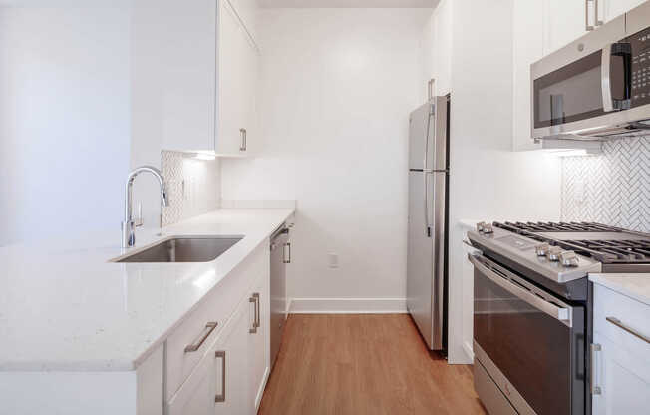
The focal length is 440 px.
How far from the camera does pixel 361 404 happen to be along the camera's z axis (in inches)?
90.0

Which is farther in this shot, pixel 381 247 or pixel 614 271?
pixel 381 247

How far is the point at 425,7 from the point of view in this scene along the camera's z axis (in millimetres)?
3666

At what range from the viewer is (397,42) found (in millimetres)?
3721

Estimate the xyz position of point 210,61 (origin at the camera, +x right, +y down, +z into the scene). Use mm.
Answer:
(-611, -782, 2342)

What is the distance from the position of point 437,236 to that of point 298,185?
1422 mm

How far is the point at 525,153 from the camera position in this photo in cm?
276

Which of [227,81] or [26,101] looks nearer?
[227,81]

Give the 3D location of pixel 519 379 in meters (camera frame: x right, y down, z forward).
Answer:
(0.75, 0.66, 1.68)

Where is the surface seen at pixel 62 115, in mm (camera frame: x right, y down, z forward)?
(-1962, -689, 3268)

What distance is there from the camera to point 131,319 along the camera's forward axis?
915mm

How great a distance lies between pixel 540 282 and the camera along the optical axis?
1.53 metres

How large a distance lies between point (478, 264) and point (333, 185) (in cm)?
188

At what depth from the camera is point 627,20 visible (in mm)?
1480

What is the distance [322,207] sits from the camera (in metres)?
3.79

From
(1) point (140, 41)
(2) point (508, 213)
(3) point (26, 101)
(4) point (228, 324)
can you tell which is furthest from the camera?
(3) point (26, 101)

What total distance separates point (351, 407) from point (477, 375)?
25.9 inches

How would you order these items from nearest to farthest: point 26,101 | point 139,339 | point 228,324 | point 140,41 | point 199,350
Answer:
point 139,339 < point 199,350 < point 228,324 < point 140,41 < point 26,101

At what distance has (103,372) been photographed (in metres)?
0.76

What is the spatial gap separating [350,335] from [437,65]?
2051 millimetres

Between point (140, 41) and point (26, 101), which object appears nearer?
point (140, 41)

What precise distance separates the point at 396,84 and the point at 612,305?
2.82 metres

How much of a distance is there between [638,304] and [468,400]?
4.59 ft
